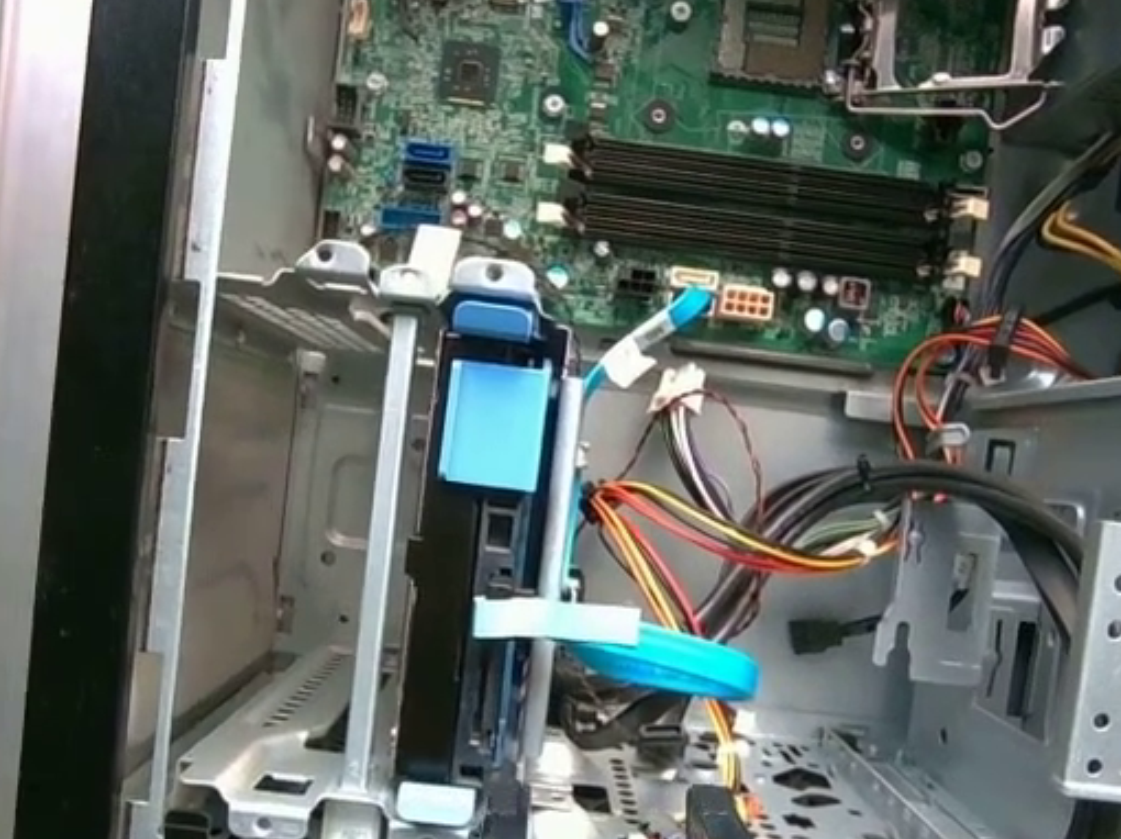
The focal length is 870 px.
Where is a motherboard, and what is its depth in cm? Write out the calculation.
Pixel: (627, 124)
Opposite edges: (332, 118), (983, 172)
Size in pixels = √((983 − 332)² + (172 − 118)²) = 653 px
Real size ≈ 24.2 cm
Distance from the camera = focal length × real size / size in pixels = 870 × 24.2 / 653 = 32.2 cm
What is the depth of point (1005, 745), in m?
0.27
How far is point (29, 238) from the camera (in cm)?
34.1
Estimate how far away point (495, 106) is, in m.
0.32
